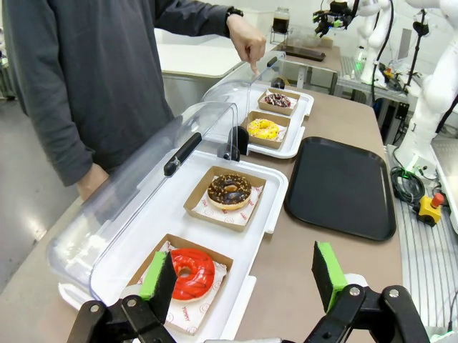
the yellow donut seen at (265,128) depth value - 73.7 cm
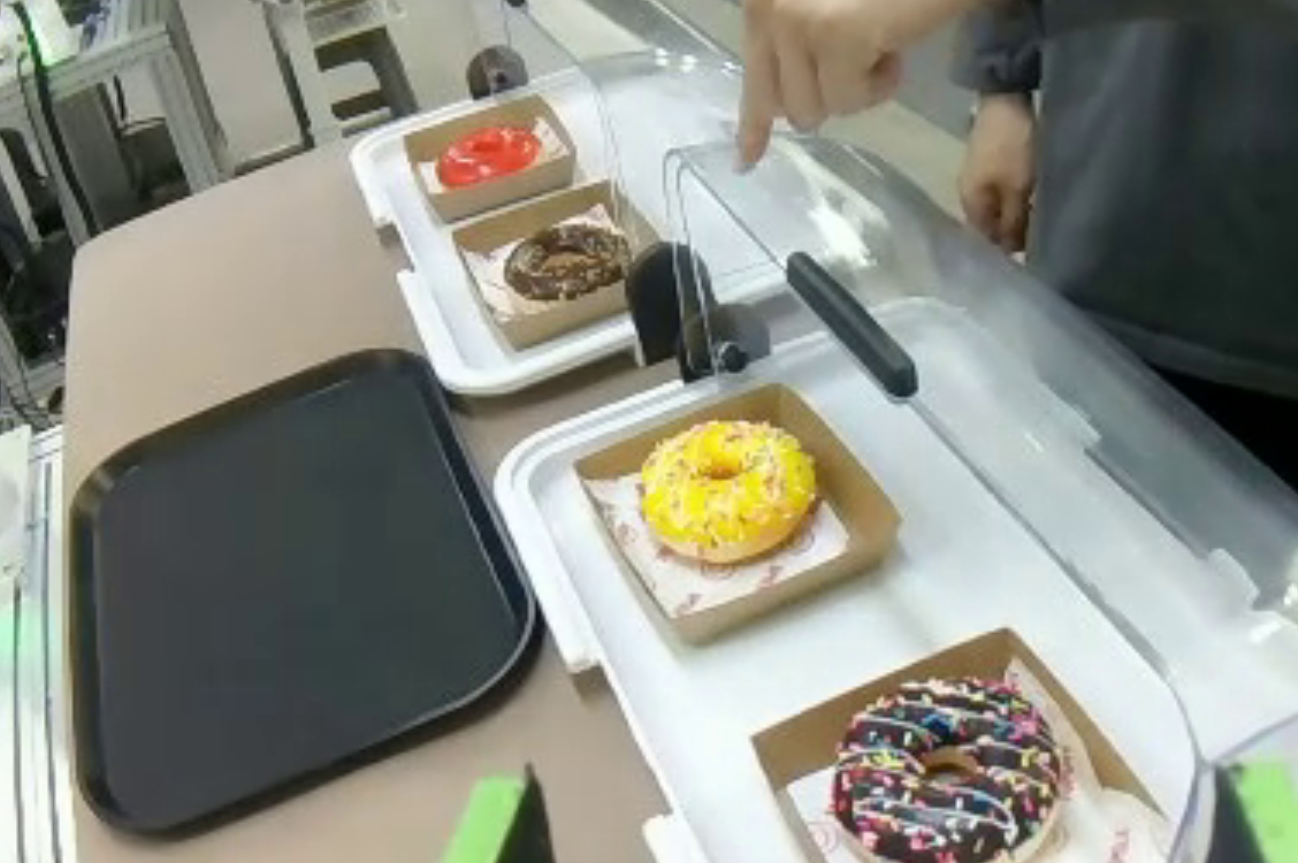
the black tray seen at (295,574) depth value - 66.0 cm
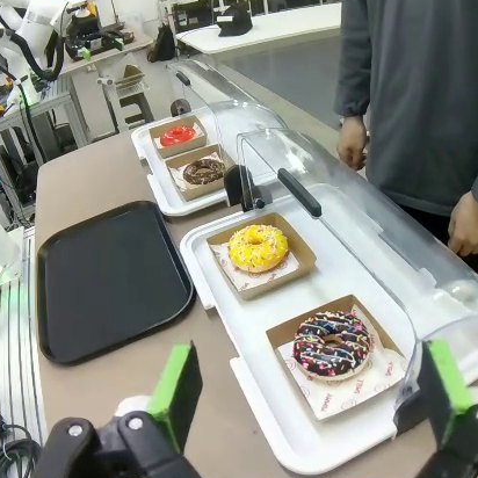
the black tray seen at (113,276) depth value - 66.0 cm
